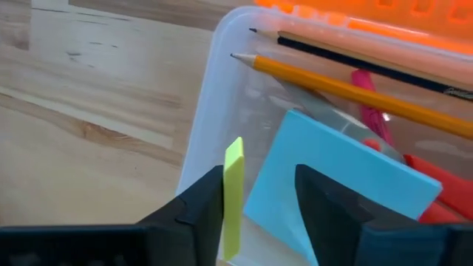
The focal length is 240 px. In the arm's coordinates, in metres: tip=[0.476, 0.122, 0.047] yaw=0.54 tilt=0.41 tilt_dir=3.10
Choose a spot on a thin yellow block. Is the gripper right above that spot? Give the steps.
Thin yellow block: at (233, 196)
Where the gripper would land: (275, 160)
Offset right in the image ~ -0.008 m
Offset up in the image ~ -0.005 m
Image right, in the arm's axes = (cos(yaw), sin(yaw)) = (cos(0.54), sin(0.54)) = (0.858, 0.514)
Image up, in the arm's axes = (-sin(yaw), cos(yaw)) = (-0.514, 0.858)
Move = offset right * image right + offset up * image up = -0.008 * (0.858, 0.514) + (-0.005) * (-0.514, 0.858) = (-0.004, -0.008) m
New position = tip + move = (0.476, 0.122) + (-0.004, -0.008) = (0.472, 0.114) m
Distance to move = sqrt((-0.004)**2 + (-0.008)**2) = 0.009 m
Lined up (within 0.02 m)? 0.009 < 0.02, so yes
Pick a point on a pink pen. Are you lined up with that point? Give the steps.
Pink pen: at (374, 120)
Where the gripper would land: (275, 160)
Offset right in the image ~ 0.050 m
Offset up in the image ~ 0.023 m
Image right, in the arm's axes = (cos(yaw), sin(yaw)) = (cos(0.54), sin(0.54)) = (0.858, 0.514)
Image up, in the arm's axes = (-sin(yaw), cos(yaw)) = (-0.514, 0.858)
Move = offset right * image right + offset up * image up = 0.050 * (0.858, 0.514) + 0.023 * (-0.514, 0.858) = (0.031, 0.045) m
New position = tip + move = (0.476, 0.122) + (0.031, 0.045) = (0.507, 0.167) m
Distance to move = sqrt(0.031**2 + 0.045**2) = 0.055 m
Lined up (within 0.02 m)? 0.055 >= 0.02, so no
